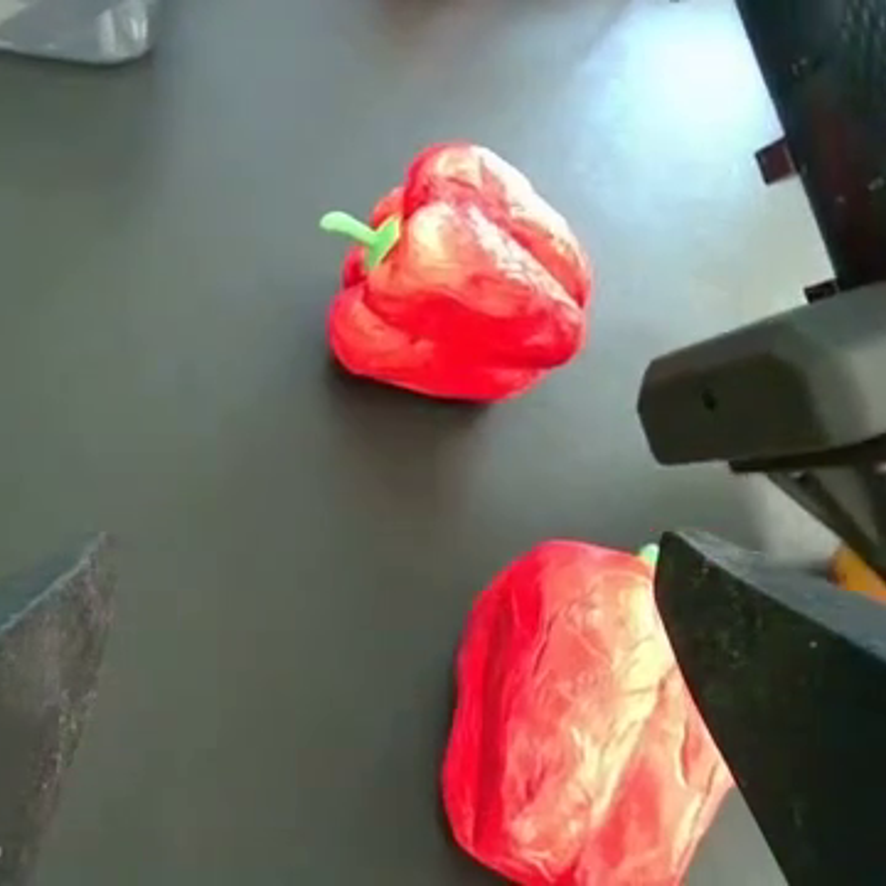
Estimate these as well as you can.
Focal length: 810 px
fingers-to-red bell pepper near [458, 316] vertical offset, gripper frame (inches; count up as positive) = 0.3
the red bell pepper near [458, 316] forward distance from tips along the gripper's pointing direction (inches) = 5.4
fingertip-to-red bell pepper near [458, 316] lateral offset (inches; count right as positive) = 1.0
